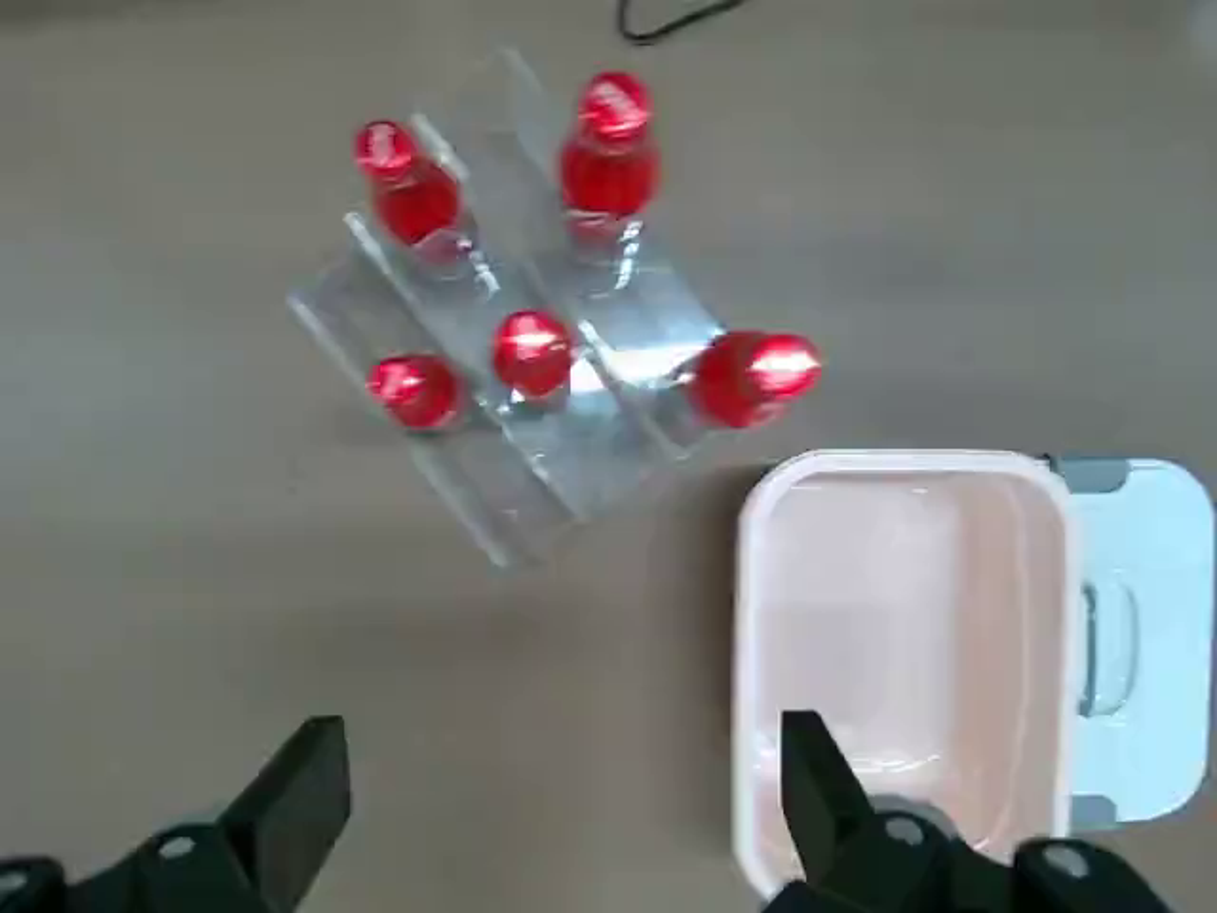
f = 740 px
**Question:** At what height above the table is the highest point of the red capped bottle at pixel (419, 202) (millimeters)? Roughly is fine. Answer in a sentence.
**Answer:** Its top is 273 mm up.

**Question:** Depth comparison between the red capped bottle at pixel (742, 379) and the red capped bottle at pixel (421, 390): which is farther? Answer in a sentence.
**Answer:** The red capped bottle at pixel (421, 390) is further.

